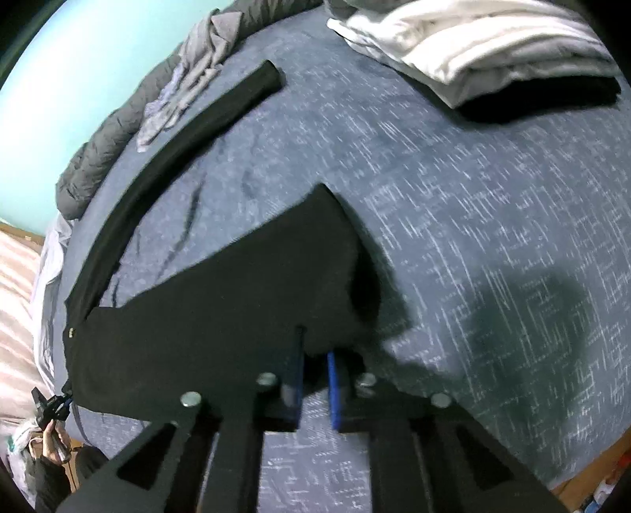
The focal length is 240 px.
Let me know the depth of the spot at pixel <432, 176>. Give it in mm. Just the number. 136
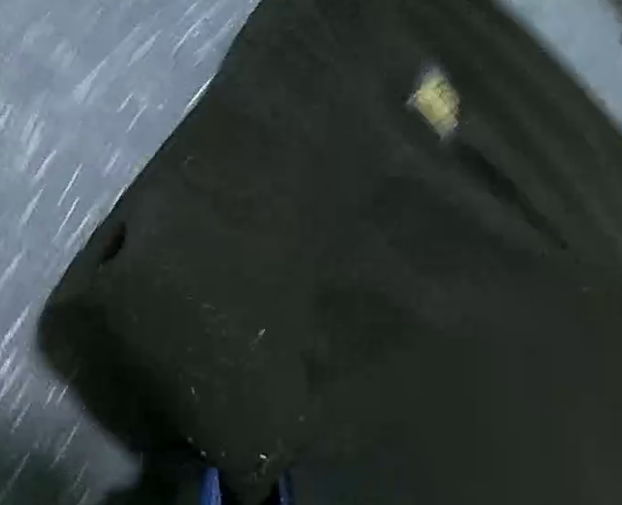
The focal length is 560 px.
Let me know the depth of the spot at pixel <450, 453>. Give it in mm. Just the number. 175
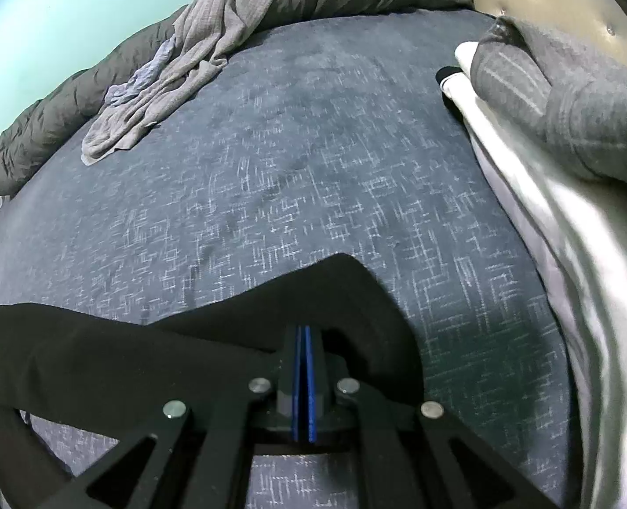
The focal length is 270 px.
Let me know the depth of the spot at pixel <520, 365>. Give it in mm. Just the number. 108
